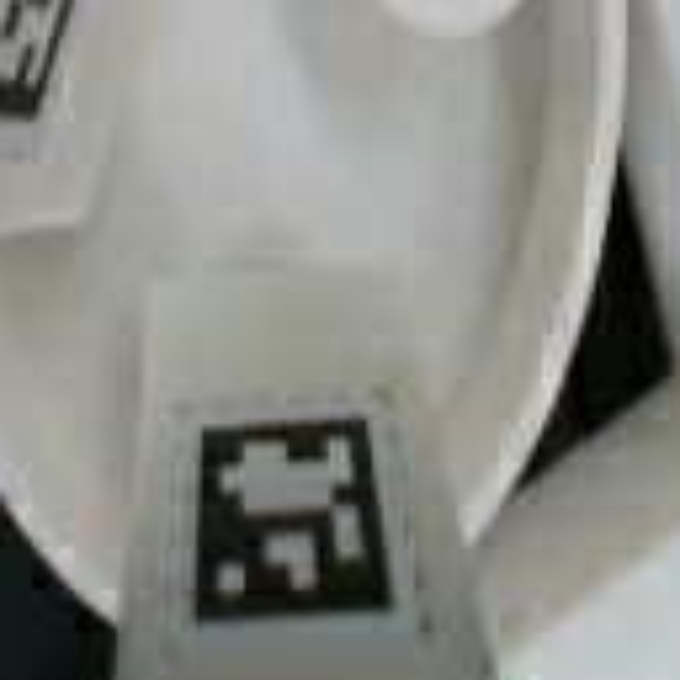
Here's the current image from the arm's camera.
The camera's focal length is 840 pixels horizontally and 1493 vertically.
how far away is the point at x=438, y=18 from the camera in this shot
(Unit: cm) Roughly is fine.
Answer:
roughly 12 cm
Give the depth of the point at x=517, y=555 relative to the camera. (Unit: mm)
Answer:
roughly 148 mm
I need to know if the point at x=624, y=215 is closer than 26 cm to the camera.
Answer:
yes
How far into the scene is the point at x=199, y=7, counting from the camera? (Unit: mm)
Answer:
roughly 139 mm
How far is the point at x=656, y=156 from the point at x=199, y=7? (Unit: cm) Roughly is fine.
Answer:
roughly 7 cm
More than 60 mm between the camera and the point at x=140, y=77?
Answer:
yes
